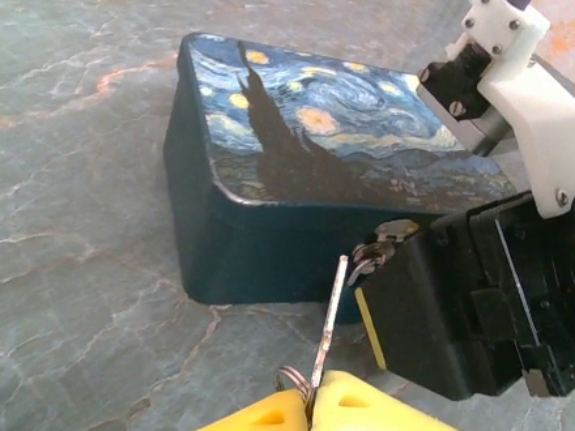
How far away does the surface at column 183, row 237 sit from the point where this was shot, in centimetres?
Answer:
25.5 centimeters.
How far away does the surface at column 569, row 379 sit from the point where this was shot, in centimetres?
Answer:
15.2 centimeters.
How far away does the surface at column 482, row 247 sit from the point where this was shot, in centimetres?
Answer:
15.5 centimeters.
How far away does the surface at column 126, row 425 sit from the point where this was shot, in centimetres?
Answer:
20.0 centimeters.
How far away does the surface at column 309, row 358 sit from the point where this was shot, in centimetres?
Answer:
24.9 centimeters.
